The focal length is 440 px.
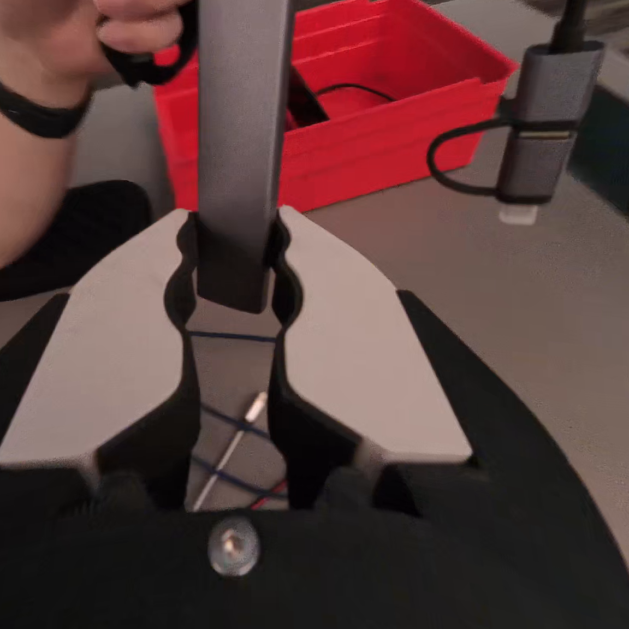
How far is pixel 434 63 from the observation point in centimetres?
42.9

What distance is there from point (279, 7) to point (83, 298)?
0.246 feet

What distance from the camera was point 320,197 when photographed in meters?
0.400

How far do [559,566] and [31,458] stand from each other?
6.9 cm

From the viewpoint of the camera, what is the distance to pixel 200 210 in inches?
4.54

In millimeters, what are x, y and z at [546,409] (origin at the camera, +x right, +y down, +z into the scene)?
(137, 53, 315)

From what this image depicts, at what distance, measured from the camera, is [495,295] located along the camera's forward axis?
0.360 m

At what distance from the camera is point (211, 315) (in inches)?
14.00

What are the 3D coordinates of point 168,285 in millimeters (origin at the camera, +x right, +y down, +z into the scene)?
(-32, -7, 92)

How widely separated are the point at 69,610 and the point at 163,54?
0.474m

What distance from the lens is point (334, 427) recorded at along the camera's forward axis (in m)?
0.073

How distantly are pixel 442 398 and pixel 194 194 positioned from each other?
307mm

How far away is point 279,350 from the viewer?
8.3cm

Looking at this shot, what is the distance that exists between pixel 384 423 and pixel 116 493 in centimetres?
4.0

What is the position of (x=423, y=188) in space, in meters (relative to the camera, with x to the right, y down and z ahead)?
(0.099, -0.124, 0.426)

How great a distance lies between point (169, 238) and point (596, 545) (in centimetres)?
9.3

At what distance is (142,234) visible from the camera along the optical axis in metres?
0.106

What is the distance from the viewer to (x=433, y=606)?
0.054 m
